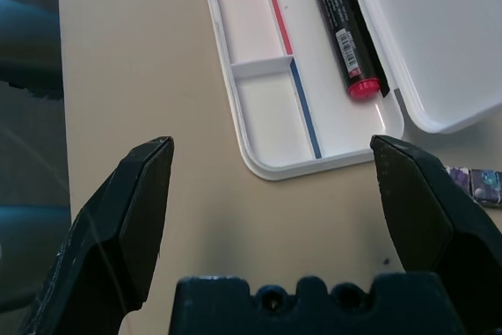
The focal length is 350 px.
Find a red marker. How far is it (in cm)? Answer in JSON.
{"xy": [355, 67], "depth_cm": 19.2}
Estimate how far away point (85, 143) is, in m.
0.19
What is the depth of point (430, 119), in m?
0.17
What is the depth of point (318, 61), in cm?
20.6
